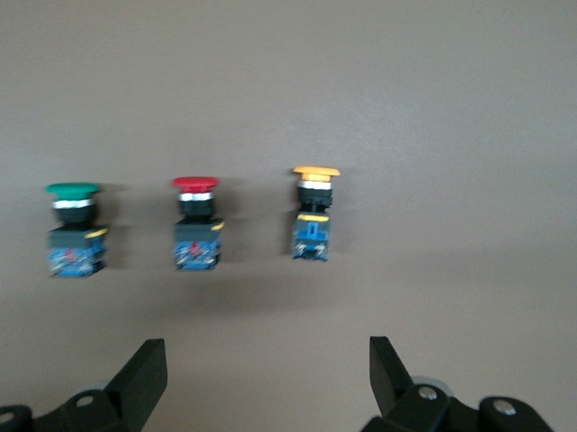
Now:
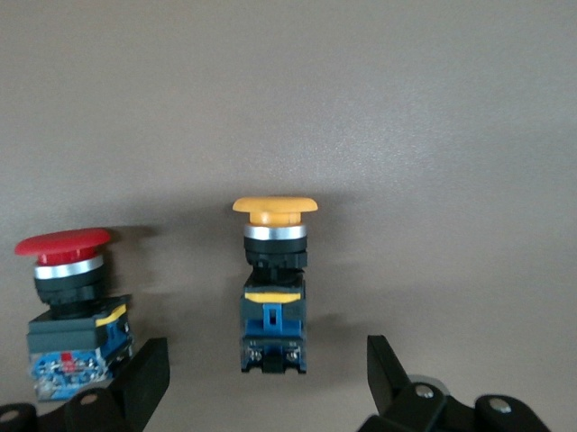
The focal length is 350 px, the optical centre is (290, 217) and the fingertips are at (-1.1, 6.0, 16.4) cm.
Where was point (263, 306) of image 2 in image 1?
[308, 223]
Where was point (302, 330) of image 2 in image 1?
[327, 239]
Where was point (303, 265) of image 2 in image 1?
[329, 204]
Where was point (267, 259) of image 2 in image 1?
[312, 198]
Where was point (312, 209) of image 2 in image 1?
[336, 174]
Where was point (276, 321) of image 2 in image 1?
[314, 232]
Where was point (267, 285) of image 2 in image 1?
[311, 212]
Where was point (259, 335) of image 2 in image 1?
[304, 239]
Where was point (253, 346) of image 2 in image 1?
[300, 244]
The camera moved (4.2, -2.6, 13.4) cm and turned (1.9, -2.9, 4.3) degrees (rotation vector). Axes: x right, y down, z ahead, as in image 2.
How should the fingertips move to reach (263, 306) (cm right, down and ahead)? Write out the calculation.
Same point in image 1: (308, 223)
Lens distortion: small
Corrected for the turn = (308, 223) rotated by (-1.9, 2.9, -4.3) degrees = (327, 233)
Shift in y = 233 - 306 = -73 px
Pixels from centre = 233 - 217 = 16 px
Depth = (focal length * move down - pixels from centre * move ahead) / shift = (350 * (-2.6) - 16 * 13.4) / (-73) = (-910 - 214.4) / (-73) = -1124.4 / (-73) = 15.4 cm
Right of the camera = (x - centre x) * depth / focal length = (263 - 290) * 15.4 / 350 = -1.2 cm
Down from the camera = (y - centre y) * depth / focal length = (306 - 217) * 15.4 / 350 = 3.9 cm
Offset = (right, down, depth) - fingertips = (-1.2, 3.9, 15.4) - (-1.1, 6.0, 16.4) = (-0.1, -2.1, -1.0) cm
Would the fingertips close on that exact spot? no
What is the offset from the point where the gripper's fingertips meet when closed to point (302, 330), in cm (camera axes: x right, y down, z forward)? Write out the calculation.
Same point in image 1: (327, 239)
Lens distortion: small
Corrected for the turn = (327, 239) rotated by (-1.9, 2.9, -4.3) degrees = (347, 247)
Shift in y = 247 - 330 = -83 px
Pixels from centre = 247 - 217 = 30 px
Depth = (focal length * move down - pixels from centre * move ahead) / shift = (350 * (-2.6) - 30 * 13.4) / (-83) = (-910 - 402) / (-83) = -1312 / (-83) = 15.8 cm
Right of the camera = (x - centre x) * depth / focal length = (302 - 290) * 15.8 / 350 = 0.5 cm
Down from the camera = (y - centre y) * depth / focal length = (330 - 217) * 15.8 / 350 = 5.1 cm
Offset = (right, down, depth) - fingertips = (0.5, 5.1, 15.8) - (-1.1, 6.0, 16.4) = (1.6, -0.9, -0.6) cm
Would the fingertips close on that exact spot? yes
